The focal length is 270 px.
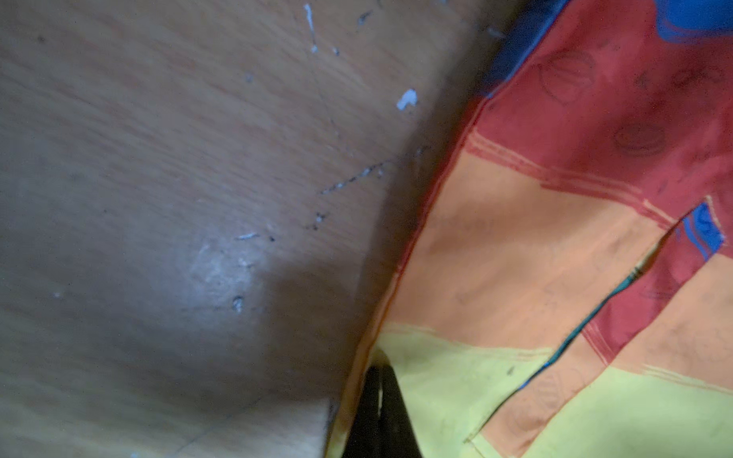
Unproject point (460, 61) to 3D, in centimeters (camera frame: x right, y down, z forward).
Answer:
(2.8, -4.6, 7.8)

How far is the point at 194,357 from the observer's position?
0.08 meters

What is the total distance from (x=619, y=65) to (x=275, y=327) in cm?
13.2

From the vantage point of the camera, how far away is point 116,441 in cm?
8.4

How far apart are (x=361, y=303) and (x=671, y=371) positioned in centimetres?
16.0

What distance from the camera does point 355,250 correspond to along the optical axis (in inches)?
3.34

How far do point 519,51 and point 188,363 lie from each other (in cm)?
13.3

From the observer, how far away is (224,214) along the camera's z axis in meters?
0.08

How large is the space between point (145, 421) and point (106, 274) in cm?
4.6

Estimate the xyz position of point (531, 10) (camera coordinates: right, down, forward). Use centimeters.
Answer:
(4.8, -6.0, 7.6)

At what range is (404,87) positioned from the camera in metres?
0.08

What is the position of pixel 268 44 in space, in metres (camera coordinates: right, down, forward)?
(-0.025, -0.045, 0.069)

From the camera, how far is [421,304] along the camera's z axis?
0.305ft

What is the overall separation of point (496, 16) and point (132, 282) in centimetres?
12.7

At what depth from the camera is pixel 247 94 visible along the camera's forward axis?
70 millimetres

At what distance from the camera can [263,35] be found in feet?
0.22

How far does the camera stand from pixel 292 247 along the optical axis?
0.08 meters

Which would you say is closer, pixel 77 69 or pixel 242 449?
pixel 77 69

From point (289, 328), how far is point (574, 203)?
0.10 meters

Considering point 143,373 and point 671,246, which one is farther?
point 671,246
